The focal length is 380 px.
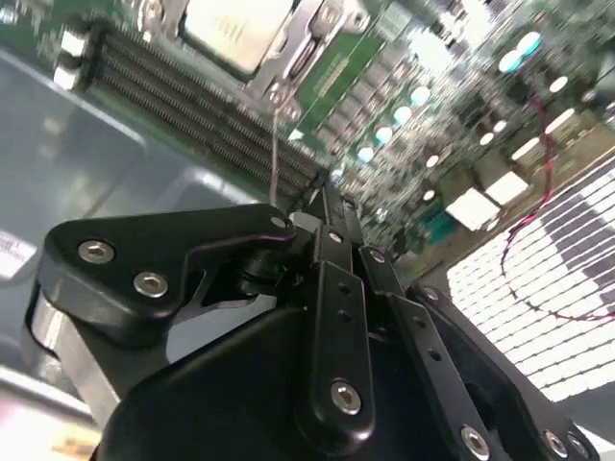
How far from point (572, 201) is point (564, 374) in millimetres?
78

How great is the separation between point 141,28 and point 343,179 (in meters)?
0.134

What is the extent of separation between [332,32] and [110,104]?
5.31 inches

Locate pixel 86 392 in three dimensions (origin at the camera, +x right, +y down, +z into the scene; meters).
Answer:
(-0.039, 0.029, 0.067)

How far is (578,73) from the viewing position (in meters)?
0.178

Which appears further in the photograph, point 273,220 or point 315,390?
point 273,220

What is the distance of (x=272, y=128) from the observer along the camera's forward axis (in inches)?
8.56

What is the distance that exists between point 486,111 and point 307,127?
3.69 inches

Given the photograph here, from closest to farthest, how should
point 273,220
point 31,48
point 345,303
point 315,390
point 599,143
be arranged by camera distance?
point 315,390 < point 345,303 < point 273,220 < point 599,143 < point 31,48

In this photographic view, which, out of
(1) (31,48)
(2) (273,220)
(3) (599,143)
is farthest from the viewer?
(1) (31,48)

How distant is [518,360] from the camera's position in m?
0.149

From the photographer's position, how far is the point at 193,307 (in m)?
0.096

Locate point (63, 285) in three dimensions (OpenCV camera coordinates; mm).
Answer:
(-42, 10, 66)

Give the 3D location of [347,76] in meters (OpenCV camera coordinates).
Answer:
(0.021, -0.078, 0.194)

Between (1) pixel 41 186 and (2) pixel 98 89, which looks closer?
(1) pixel 41 186

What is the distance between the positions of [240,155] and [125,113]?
7.1 cm

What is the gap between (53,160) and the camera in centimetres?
18.3

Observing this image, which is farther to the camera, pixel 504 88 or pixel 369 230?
pixel 369 230

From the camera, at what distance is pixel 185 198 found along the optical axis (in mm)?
221

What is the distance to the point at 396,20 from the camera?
0.175 m

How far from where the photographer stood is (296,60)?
187mm

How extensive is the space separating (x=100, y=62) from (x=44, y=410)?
17.0 cm

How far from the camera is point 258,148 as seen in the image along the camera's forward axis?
0.226 meters
